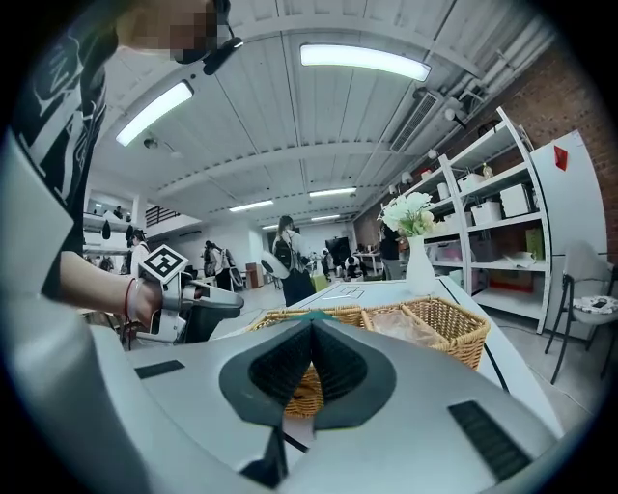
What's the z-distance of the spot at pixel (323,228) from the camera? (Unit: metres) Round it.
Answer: Looks like 5.60 m.
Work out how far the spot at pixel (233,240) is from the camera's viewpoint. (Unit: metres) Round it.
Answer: Maybe 4.98 m.
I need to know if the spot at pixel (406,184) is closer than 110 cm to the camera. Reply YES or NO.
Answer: NO
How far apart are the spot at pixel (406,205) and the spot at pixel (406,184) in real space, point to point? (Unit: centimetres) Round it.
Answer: My estimate is 282 cm.
